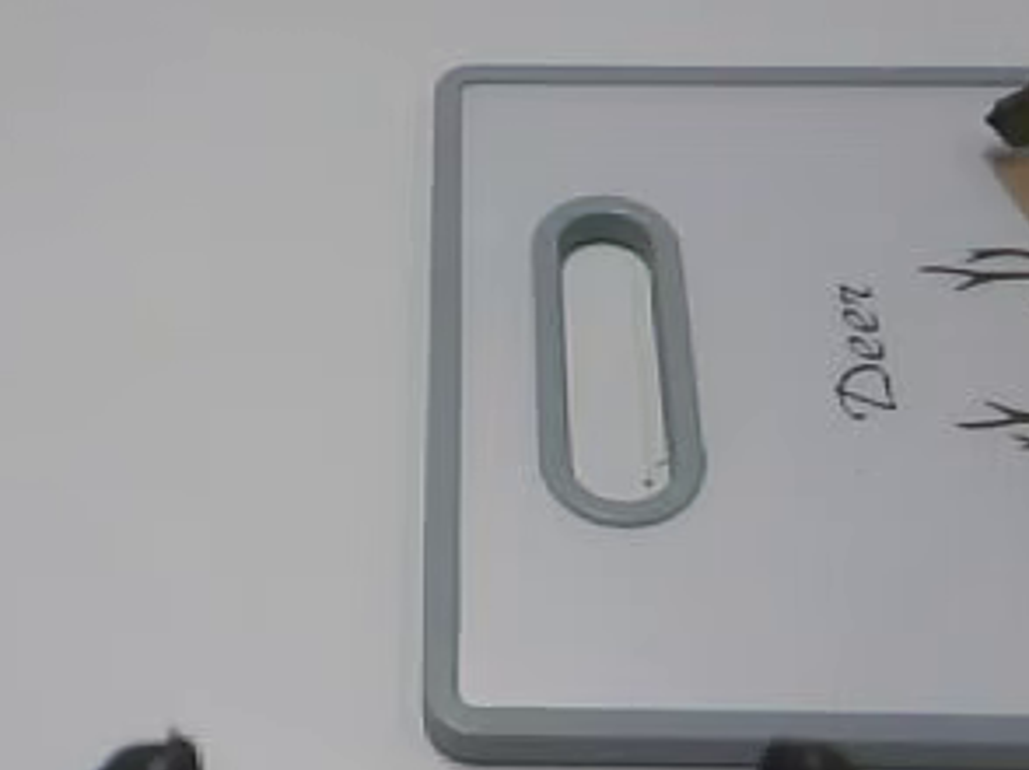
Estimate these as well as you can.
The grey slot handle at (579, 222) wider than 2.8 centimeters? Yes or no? Yes
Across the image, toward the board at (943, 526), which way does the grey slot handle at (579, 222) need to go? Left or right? Right
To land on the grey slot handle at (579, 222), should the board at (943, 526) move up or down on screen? Up
